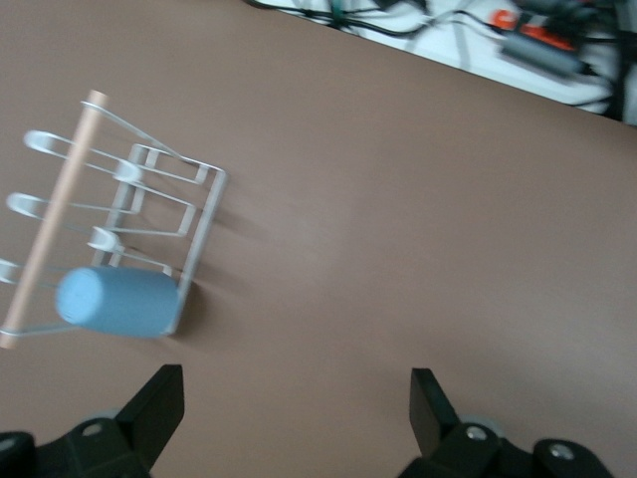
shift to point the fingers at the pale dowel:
Left: 23.6 cm / up: 7.2 cm
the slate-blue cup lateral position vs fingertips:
Left: 18.9 cm
